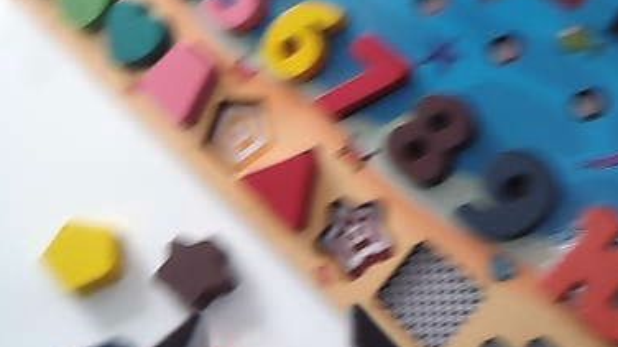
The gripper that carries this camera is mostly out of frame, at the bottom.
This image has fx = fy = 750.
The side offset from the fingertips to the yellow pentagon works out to 3.8 inches left.
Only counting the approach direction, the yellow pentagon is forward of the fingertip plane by 7.1 inches.
